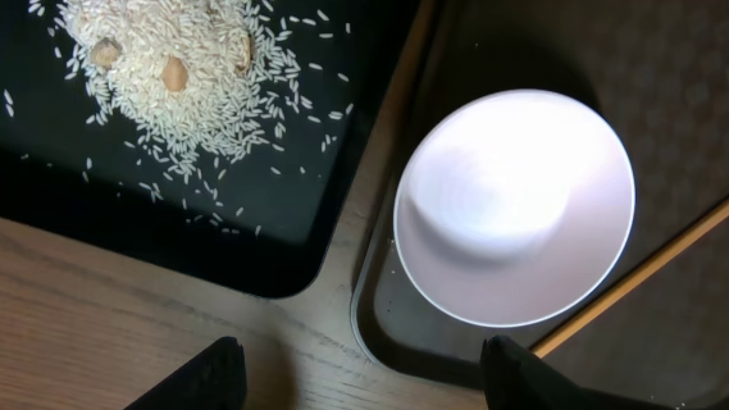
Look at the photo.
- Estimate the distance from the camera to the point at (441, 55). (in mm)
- About 225mm
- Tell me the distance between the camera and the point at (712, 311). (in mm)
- About 277mm
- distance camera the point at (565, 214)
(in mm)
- About 239mm
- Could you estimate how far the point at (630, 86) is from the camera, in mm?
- About 237mm
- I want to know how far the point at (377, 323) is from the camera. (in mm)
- About 266mm
